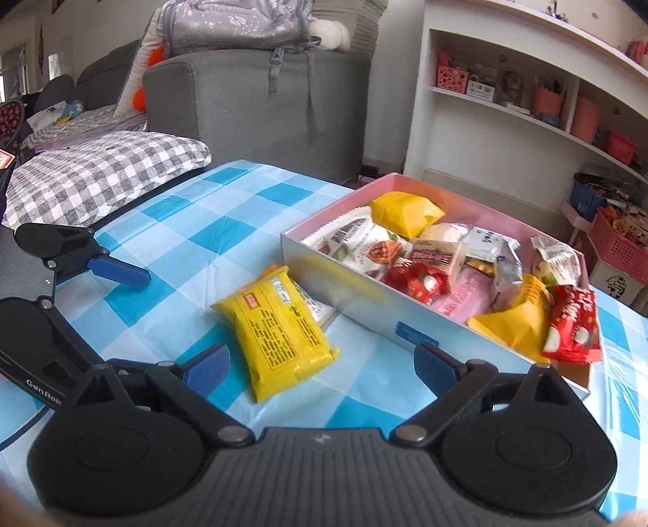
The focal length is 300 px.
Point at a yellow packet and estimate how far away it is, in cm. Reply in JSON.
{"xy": [276, 328], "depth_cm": 18.6}
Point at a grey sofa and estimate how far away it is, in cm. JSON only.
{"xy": [259, 93], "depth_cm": 51.8}
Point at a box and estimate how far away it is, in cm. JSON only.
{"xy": [344, 292], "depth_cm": 21.4}
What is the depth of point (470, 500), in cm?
3.5
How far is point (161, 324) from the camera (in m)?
0.211
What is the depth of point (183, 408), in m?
0.063
